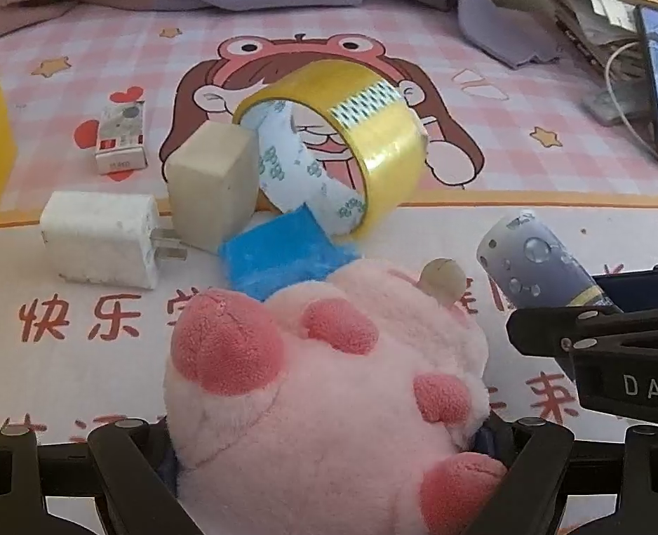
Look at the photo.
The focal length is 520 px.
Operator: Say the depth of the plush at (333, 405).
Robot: 9.9 centimeters
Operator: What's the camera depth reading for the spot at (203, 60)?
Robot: 39.0 centimeters
